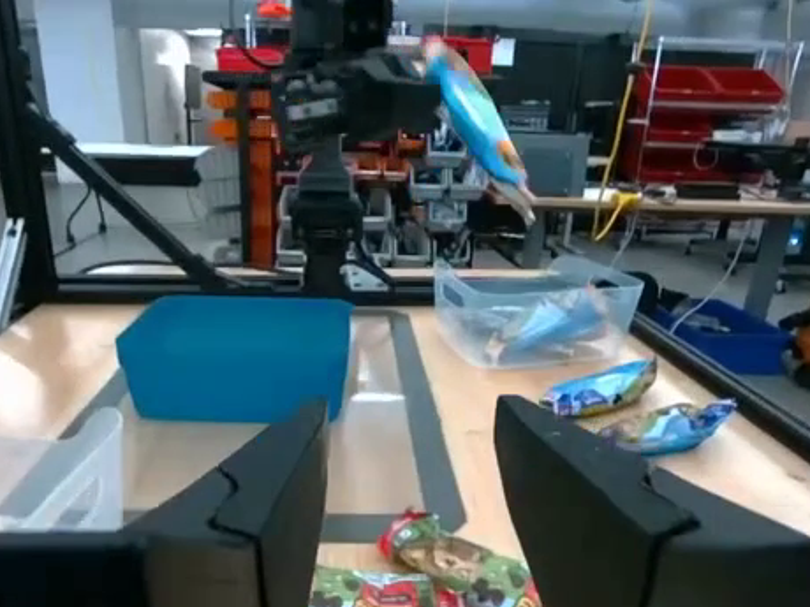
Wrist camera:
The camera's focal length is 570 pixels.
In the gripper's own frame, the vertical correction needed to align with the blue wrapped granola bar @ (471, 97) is 2.4 in up.
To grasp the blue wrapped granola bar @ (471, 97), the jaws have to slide right.
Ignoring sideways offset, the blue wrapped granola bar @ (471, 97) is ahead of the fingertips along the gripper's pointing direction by 12.5 in.
